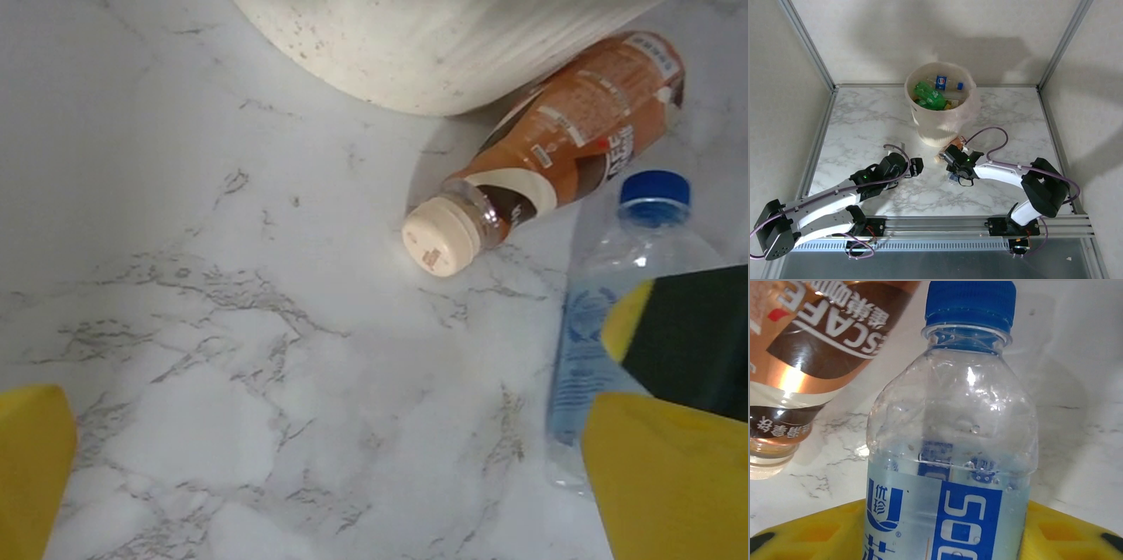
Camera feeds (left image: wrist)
fingers to the brown coffee bottle located at (566,143) how far
(in m) Leave out the unit.
Answer:
0.192
